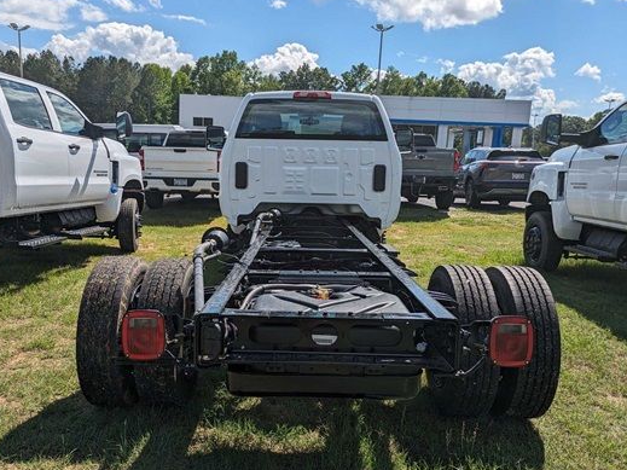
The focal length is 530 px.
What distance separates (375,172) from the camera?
550 cm

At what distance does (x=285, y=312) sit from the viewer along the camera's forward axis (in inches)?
94.0

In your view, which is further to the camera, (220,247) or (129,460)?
(220,247)

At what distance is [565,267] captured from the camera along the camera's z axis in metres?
7.60

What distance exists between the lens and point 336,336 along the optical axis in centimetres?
239

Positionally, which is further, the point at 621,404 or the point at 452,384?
the point at 621,404

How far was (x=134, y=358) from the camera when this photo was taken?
249 cm

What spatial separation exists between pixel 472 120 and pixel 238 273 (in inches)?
1583

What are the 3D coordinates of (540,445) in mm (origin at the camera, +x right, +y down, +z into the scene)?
(1205, 1116, 2849)

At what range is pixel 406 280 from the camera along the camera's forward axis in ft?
10.0

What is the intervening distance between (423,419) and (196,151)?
9.58m

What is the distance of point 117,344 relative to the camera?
280cm

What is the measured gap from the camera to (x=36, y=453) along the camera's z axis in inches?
104

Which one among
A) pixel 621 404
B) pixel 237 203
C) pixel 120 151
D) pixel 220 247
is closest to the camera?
pixel 621 404

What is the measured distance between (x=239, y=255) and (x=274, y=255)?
32cm

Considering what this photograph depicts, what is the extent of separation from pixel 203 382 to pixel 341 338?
1469 mm

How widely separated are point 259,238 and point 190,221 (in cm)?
728

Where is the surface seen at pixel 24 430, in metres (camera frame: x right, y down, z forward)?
(-1.57, 1.06, 2.84)

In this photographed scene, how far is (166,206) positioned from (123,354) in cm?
1199

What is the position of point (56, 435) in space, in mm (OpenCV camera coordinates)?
(-1373, 1070, 2795)

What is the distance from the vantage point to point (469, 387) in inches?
111

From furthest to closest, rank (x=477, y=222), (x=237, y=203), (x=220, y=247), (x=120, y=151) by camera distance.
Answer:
(x=477, y=222) > (x=120, y=151) > (x=237, y=203) > (x=220, y=247)

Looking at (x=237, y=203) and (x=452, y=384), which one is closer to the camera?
(x=452, y=384)
